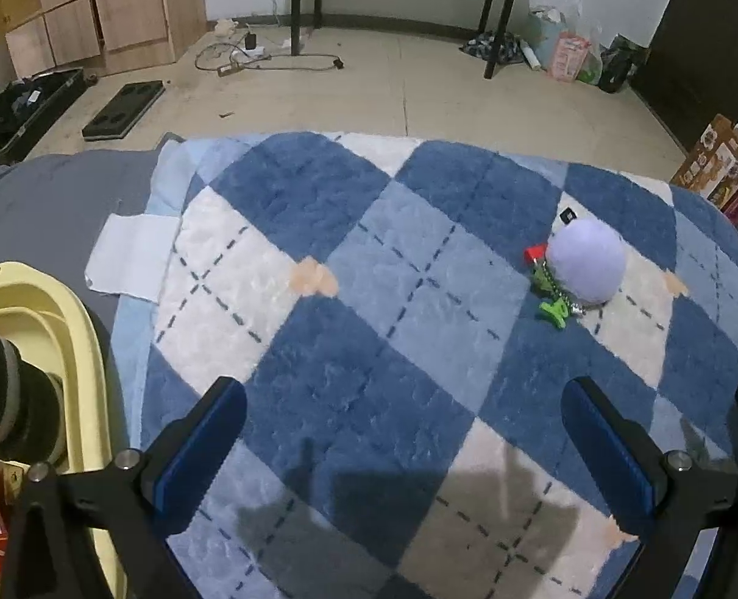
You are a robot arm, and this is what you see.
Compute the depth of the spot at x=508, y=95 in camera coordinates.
Around 50.8 inches
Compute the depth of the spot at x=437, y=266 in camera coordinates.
Around 9.5 inches
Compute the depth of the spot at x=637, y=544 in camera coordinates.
Around 6.1 inches
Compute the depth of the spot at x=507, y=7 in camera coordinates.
Around 41.4 inches
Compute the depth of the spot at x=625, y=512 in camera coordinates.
Around 2.3 inches
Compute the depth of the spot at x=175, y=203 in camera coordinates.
Around 10.0 inches
